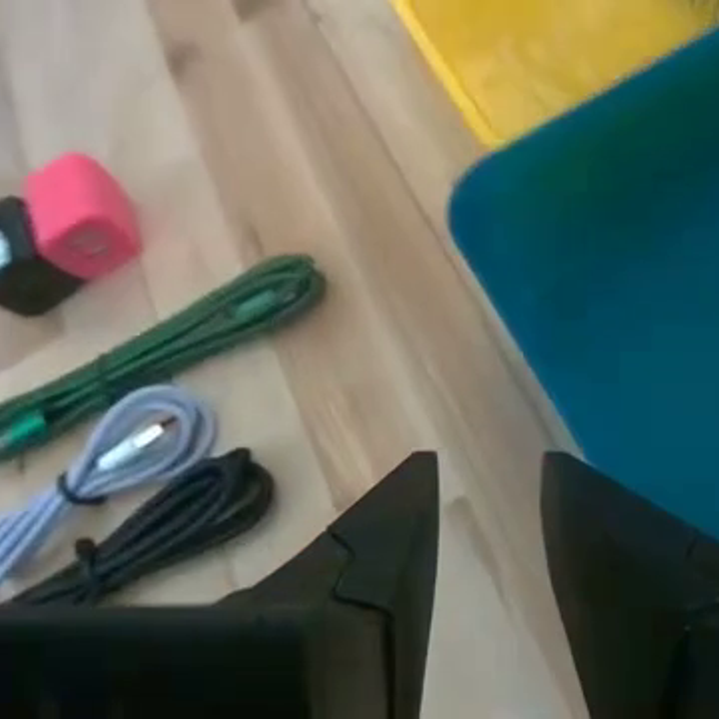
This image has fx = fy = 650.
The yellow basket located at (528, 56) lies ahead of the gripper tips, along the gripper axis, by 20 cm.
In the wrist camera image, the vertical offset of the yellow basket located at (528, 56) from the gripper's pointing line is 8 cm up.
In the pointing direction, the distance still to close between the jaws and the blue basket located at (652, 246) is 13 cm.
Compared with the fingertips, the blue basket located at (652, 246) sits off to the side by 7 cm to the right.
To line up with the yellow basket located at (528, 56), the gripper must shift right.
